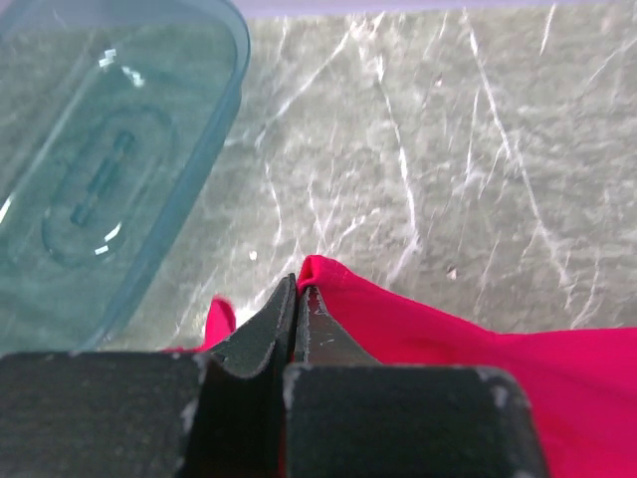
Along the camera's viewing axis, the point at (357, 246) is 350 mm out.
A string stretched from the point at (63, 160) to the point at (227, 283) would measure 225 mm.
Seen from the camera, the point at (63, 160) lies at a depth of 401 mm.
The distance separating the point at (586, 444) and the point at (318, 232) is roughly 245 mm.
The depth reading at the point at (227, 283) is 351 mm.
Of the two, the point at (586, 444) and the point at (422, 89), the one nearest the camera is the point at (586, 444).
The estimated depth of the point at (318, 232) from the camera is 357 mm.
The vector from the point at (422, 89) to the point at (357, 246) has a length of 177 mm.
